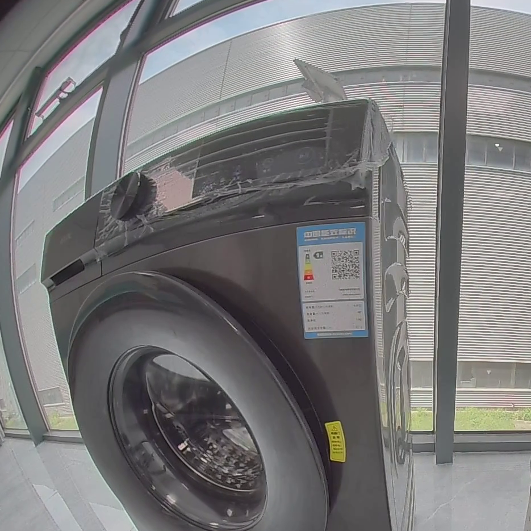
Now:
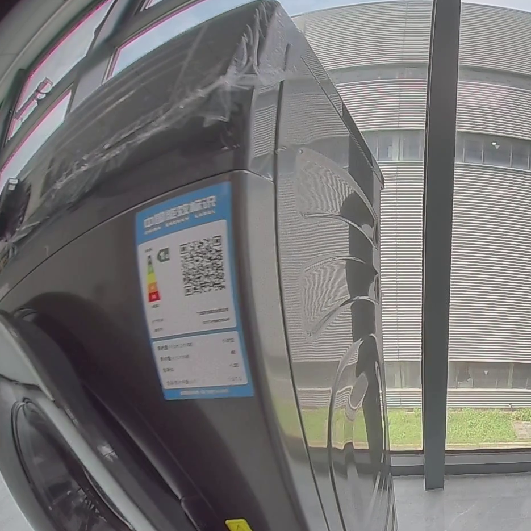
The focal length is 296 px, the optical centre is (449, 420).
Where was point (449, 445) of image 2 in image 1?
[457, 428]
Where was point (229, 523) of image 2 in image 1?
[327, 425]
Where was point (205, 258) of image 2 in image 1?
[348, 261]
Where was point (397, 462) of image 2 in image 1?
[413, 440]
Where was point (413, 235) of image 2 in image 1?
[428, 243]
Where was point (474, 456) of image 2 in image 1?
[480, 436]
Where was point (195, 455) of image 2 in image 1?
[315, 376]
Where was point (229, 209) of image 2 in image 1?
[364, 236]
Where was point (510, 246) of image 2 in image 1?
[511, 252]
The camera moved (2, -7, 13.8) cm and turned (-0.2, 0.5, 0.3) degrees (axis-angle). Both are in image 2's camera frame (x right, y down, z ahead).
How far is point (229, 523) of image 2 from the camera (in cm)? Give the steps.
Same point in image 1: (327, 425)
Lens distortion: too large to triangulate
Depth by eye ≈ 18.1 cm
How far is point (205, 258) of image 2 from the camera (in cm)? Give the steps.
Same point in image 1: (348, 261)
Lens distortion: too large to triangulate
Depth by eye ≈ 10.5 cm
